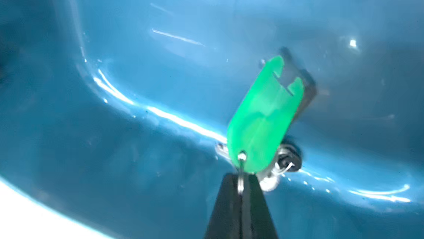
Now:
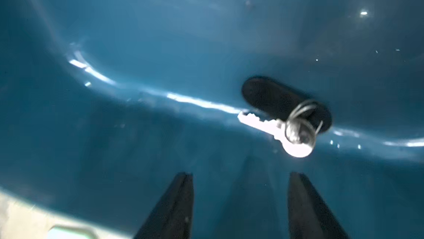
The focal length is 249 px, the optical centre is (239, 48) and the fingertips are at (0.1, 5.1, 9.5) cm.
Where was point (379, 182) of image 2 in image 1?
[343, 225]
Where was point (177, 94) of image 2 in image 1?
[179, 118]
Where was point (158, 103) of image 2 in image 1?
[161, 123]
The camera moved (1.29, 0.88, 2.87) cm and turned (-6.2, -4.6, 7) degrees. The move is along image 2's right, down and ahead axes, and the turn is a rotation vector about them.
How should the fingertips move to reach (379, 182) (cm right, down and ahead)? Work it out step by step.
Same point in image 1: (343, 225)
Lens distortion: small
Without the rotation = (343, 225) rotated by (6.2, 4.6, -7) degrees = (379, 179)
Parallax in y = 179 - 182 = -3 px, too small to triangulate
Depth ≈ 11.8 cm
Right of the camera ≈ 6.6 cm
Down from the camera ≈ 5.9 cm
Offset = (right, down, depth) - fingertips = (6.6, 5.9, 11.8) - (0.1, 5.1, 9.5) = (6.5, 0.8, 2.3) cm
Between the fingers? no
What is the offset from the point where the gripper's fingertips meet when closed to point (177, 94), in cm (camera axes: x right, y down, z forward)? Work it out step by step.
Same point in image 1: (179, 118)
Lens distortion: small
Without the rotation = (179, 118) rotated by (6.2, 4.6, -7) degrees = (208, 94)
Parallax in x = 208 - 177 = 31 px
Pixels from centre = 208 - 239 = -31 px
Depth = (focal length * move right - pixels from centre * move ahead) / parallax = (249 * 1.29 - (-31) * 2.87) / 31 = (321.21 - (-88.97)) / 31 = 410.18 / 31 = 13.2 cm
Right of the camera = (x - centre x) * depth / focal length = (177 - 239) * 13.2 / 249 = -3.3 cm
Down from the camera = (y - centre y) * depth / focal length = (94 - 48) * 13.2 / 249 = 2.4 cm
Offset = (right, down, depth) - fingertips = (-3.3, 2.4, 13.2) - (0.1, 5.1, 9.5) = (-3.4, -2.7, 3.7) cm
Between the fingers? no
